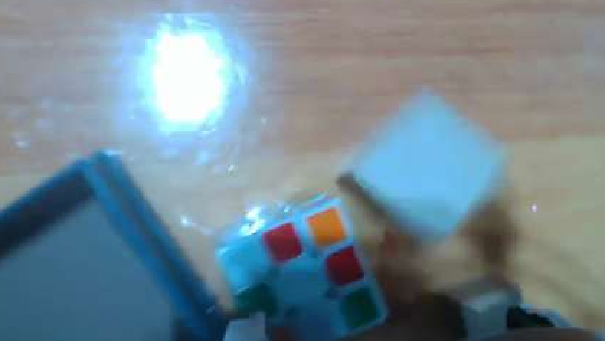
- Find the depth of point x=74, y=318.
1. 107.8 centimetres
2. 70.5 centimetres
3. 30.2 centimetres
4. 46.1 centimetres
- 3.
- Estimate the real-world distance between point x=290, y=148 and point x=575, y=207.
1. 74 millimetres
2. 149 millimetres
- 2.
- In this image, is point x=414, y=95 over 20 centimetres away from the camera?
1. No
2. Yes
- 2.
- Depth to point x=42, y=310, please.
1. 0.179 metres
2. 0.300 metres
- 2.
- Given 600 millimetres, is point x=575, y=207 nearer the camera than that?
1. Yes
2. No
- 1.
